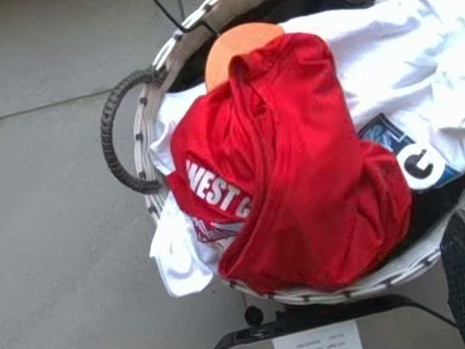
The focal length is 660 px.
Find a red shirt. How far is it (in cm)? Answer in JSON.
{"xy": [291, 175], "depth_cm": 61.6}
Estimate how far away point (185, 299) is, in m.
1.080
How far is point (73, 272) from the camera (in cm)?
110.1
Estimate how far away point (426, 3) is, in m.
0.643
